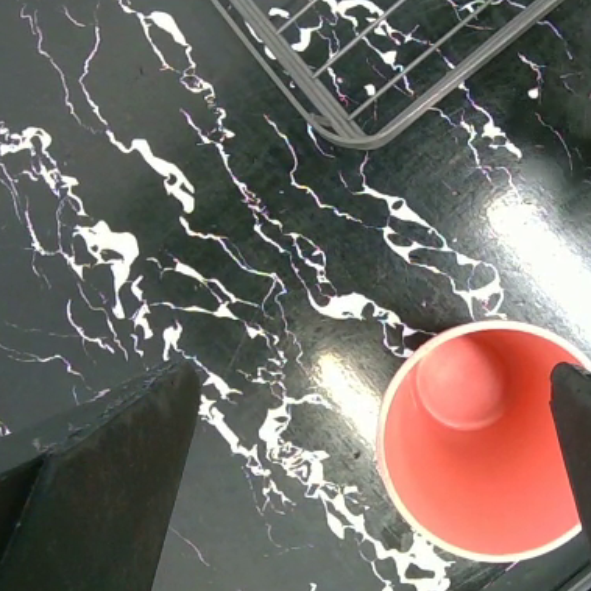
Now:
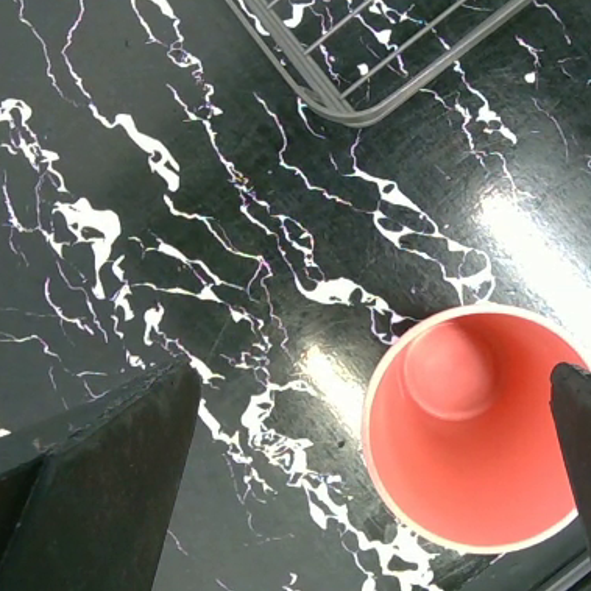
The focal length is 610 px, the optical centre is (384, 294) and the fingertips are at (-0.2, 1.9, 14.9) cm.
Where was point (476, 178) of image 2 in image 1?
[483, 193]
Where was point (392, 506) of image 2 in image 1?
[407, 515]
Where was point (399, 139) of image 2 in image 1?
[407, 156]
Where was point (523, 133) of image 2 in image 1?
[527, 147]
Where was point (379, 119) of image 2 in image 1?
[387, 142]
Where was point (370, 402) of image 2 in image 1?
[385, 414]
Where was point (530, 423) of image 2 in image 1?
[540, 432]
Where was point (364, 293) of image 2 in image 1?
[375, 308]
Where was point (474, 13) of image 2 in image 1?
[477, 32]
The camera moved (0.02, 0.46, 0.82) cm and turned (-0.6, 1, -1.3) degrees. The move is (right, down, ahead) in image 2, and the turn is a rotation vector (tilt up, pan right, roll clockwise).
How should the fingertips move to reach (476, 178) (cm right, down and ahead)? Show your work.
Match in image 1: (483, 193)
Lens distortion: small
With the camera's turn undone = (483, 193) rotated by (0.6, -1, 1.3) degrees = (475, 189)
Parallax in y = 189 - 178 = 11 px
Pixels from centre = 189 - 294 = -105 px
Depth = (focal length · move down - pixels from centre · move ahead) / parallax = (610 · 0.46 - (-105) · 0.82) / 11 = (280.6 - (-86.1)) / 11 = 366.7 / 11 = 33.3 cm
Right of the camera = (x - centre x) · depth / focal length = (476 - 384) · 33.3 / 610 = 5.0 cm
Down from the camera = (y - centre y) · depth / focal length = (178 - 294) · 33.3 / 610 = -6.3 cm
From the fingertips = (right, down, depth) - fingertips = (5.0, -6.3, 33.3) - (-0.2, 1.9, 14.9) = (5.2, -8.2, 18.4) cm
If I closed now, would that point be between the fingertips? no
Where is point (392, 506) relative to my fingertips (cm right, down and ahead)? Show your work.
Match in image 1: (407, 515)
Lens distortion: small
With the camera's turn undone = (407, 515) rotated by (0.6, -1, 1.3) degrees = (391, 508)
Parallax in y = 508 - 506 = 2 px, too small to triangulate
Depth ≈ 21.1 cm
Right of the camera = (x - centre x) · depth / focal length = (392 - 384) · 21.1 / 610 = 0.3 cm
Down from the camera = (y - centre y) · depth / focal length = (506 - 294) · 21.1 / 610 = 7.3 cm
From the fingertips = (right, down, depth) - fingertips = (0.3, 7.3, 21.1) - (-0.2, 1.9, 14.9) = (0.5, 5.4, 6.2) cm
If I closed now, would that point be between the fingertips? no
